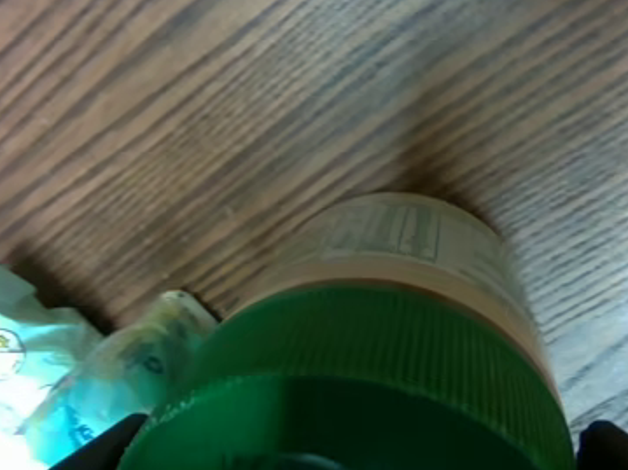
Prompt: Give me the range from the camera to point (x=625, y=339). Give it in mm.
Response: ~140 mm.

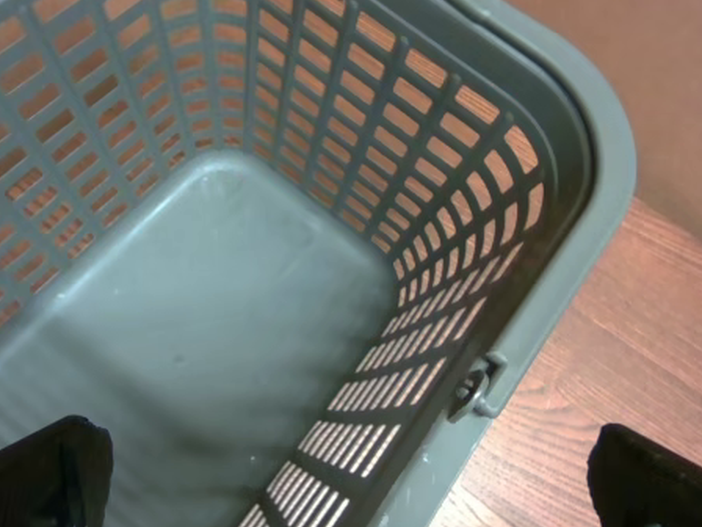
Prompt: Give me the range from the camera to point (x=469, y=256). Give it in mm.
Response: ~355 mm.

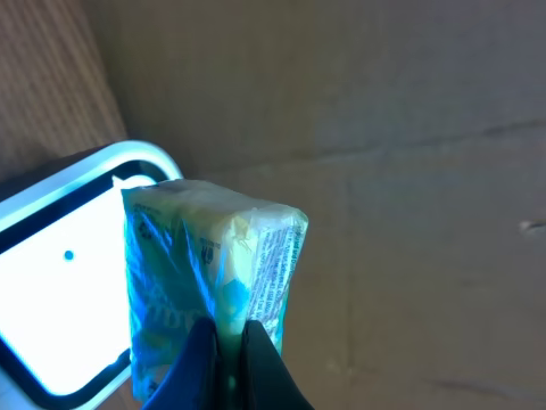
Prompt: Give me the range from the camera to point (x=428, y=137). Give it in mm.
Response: ~180 mm.

